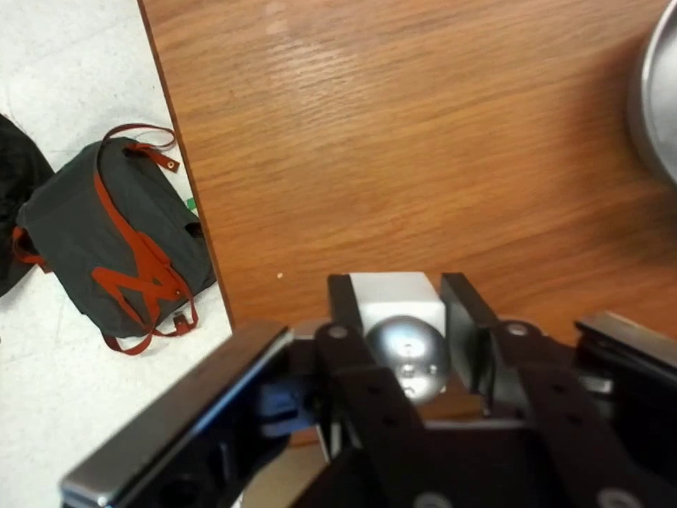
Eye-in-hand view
The depth at point (63, 395) is 114.2 centimetres.
The depth at point (143, 50) is 103.0 centimetres.
The depth at point (249, 39) is 28.0 centimetres.
The depth at point (223, 457) is 9.0 centimetres.
The depth at point (68, 121) is 106.1 centimetres.
The depth at point (198, 229) is 103.0 centimetres.
Point (170, 73) appears at a camera distance of 28.3 centimetres.
